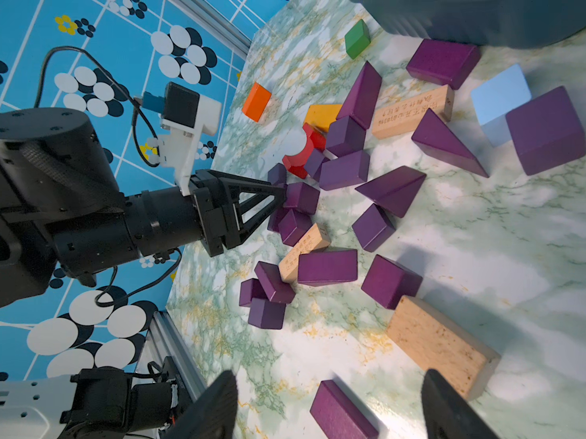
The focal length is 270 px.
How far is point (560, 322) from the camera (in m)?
0.146
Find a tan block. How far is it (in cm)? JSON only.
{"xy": [398, 118], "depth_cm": 24.7}
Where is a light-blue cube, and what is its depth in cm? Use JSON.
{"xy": [501, 93], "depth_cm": 17.1}
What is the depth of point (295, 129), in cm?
40.3
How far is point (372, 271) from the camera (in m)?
0.204
